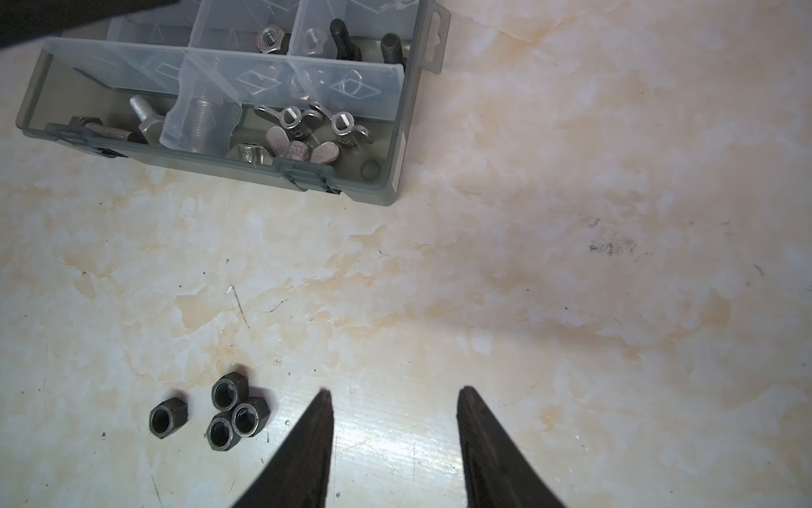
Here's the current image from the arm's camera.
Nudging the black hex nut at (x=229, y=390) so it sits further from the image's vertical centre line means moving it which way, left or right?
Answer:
left
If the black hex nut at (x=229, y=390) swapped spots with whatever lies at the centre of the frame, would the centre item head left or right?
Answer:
left
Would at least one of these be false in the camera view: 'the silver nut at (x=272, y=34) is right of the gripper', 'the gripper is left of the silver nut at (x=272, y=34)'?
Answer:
yes
